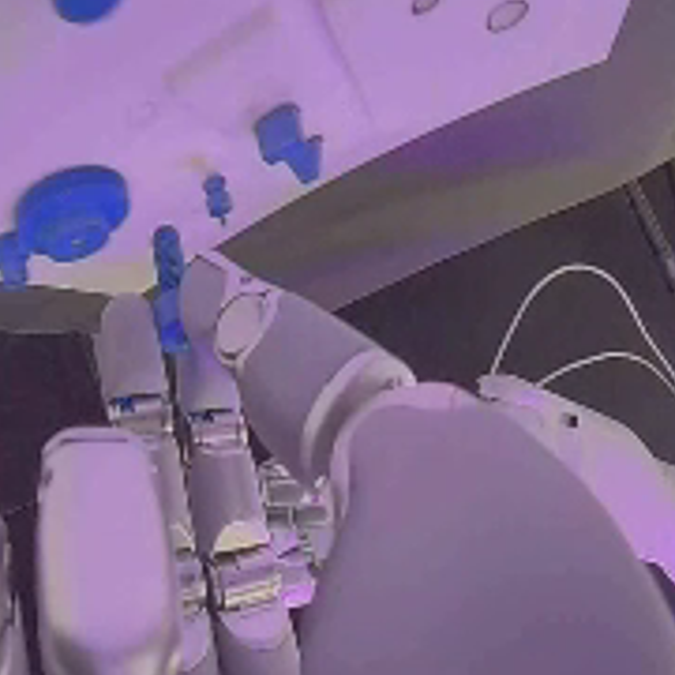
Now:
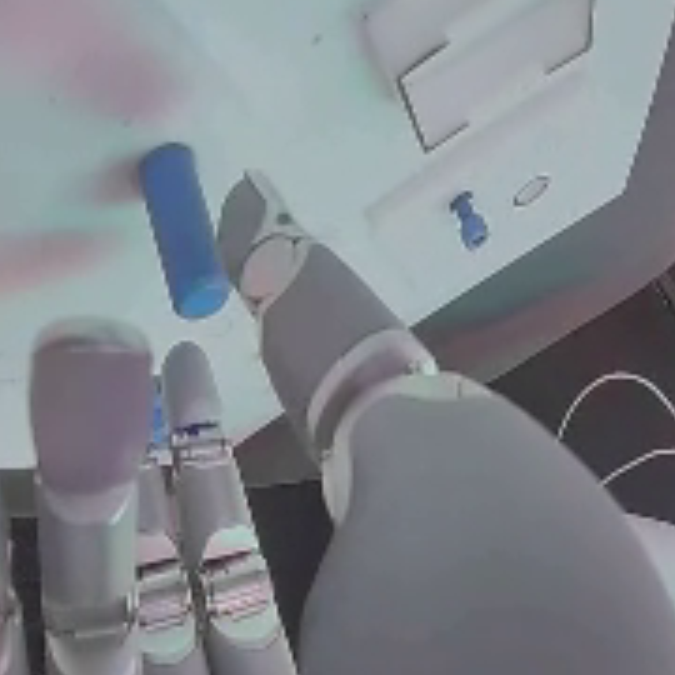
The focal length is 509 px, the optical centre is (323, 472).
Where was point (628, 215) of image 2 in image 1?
[606, 93]
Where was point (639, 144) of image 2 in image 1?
[628, 5]
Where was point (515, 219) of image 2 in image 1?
[486, 48]
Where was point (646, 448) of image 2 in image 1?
[605, 346]
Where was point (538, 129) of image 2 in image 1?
out of view
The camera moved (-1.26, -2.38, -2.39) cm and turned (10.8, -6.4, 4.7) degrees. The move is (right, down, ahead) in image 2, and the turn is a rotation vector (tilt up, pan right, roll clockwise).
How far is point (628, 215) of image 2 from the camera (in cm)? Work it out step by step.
Match in image 1: (606, 93)
Lens distortion: too large to triangulate
Depth ~ 35.9 cm
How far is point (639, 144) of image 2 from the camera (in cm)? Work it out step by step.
Match in image 1: (628, 5)
Lens distortion: too large to triangulate
Depth ~ 25.3 cm
